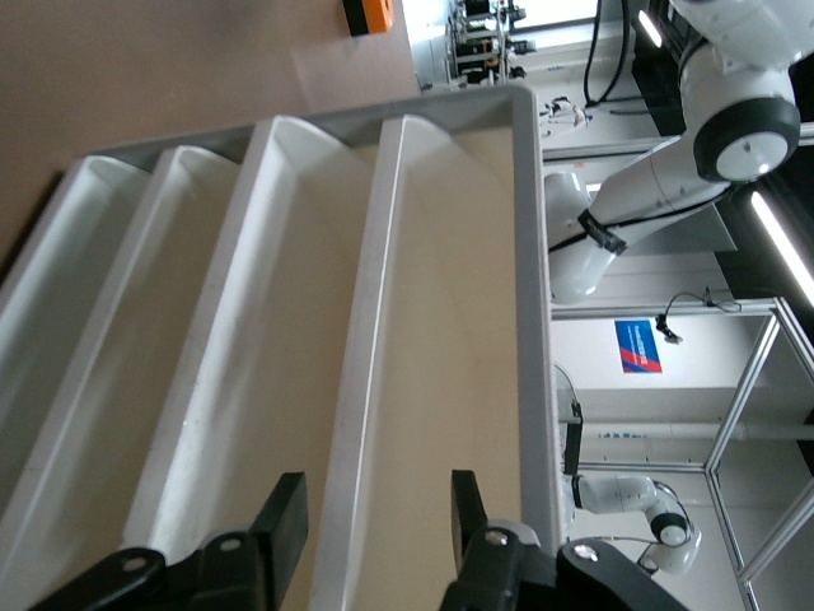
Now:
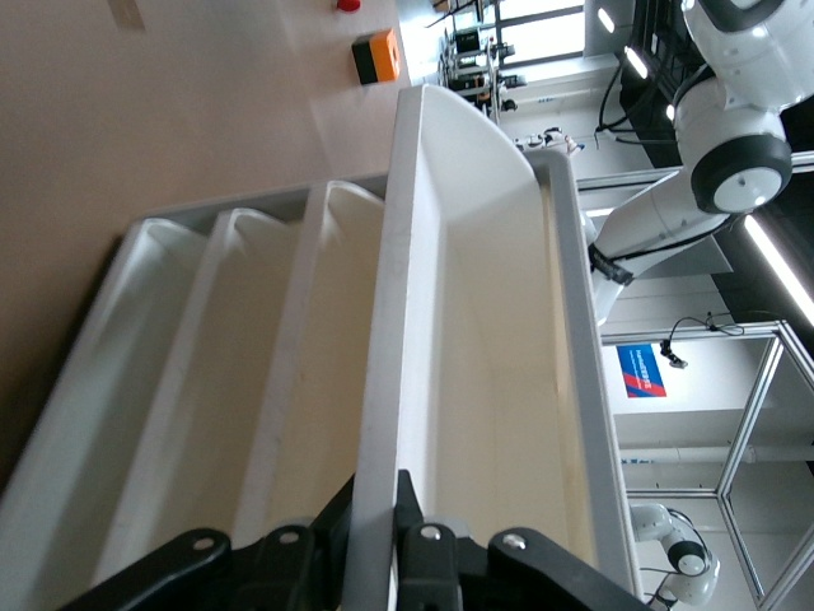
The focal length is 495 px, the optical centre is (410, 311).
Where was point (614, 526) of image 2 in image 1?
[543, 481]
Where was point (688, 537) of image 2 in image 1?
[672, 509]
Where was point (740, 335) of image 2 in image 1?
[737, 312]
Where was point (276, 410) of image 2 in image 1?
[197, 352]
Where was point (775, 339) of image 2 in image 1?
[771, 317]
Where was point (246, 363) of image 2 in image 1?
[187, 308]
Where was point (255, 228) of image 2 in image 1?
[202, 166]
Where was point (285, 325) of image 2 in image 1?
[215, 263]
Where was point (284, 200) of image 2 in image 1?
[233, 137]
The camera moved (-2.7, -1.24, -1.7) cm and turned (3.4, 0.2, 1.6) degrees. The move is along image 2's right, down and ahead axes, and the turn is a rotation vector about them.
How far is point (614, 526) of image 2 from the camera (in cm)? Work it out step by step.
Match in image 1: (543, 481)
Lens distortion: small
With the camera's turn undone = (543, 481) rotated by (-3.4, -0.2, -1.6) degrees = (549, 510)
Disparity in x = 549 - 614 = -65 px
Pixels from centre = 549 - 410 = 139 px
Depth = (focal length · move right - pixels from centre · move ahead) / disparity = (495 · (-2.7) - 139 · (-1.7)) / (-65) = (-1336.5 - (-236.3)) / (-65) = -1100.2 / (-65) = 16.9 cm
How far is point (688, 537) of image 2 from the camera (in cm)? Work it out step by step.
Match in image 1: (672, 509)
Lens distortion: small
With the camera's turn undone = (672, 509) rotated by (-3.4, -0.2, -1.6) degrees = (682, 536)
Disparity in x = 682 - 688 = -6 px, too small to triangulate
Depth ≈ 143.9 cm
